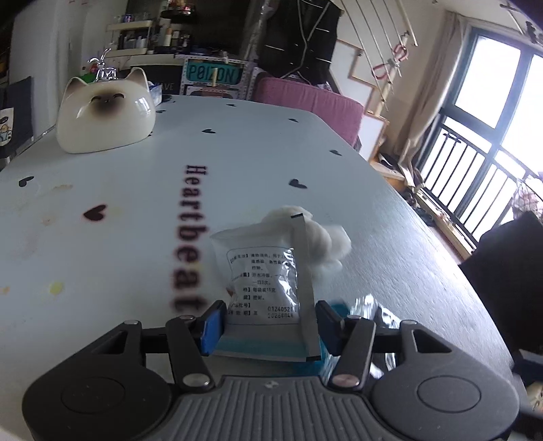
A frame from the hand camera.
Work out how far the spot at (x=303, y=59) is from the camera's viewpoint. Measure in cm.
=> The spot at (x=303, y=59) appears at a camera distance of 125.0 cm.
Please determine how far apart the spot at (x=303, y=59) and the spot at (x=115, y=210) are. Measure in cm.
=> A straight line from the spot at (x=303, y=59) to the spot at (x=115, y=210) would be 156.6 cm long.
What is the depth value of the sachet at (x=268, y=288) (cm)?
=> The range from the camera to the sachet at (x=268, y=288) is 14.1 cm.
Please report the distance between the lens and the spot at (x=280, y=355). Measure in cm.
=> The scene depth at the spot at (x=280, y=355) is 13.2 cm.
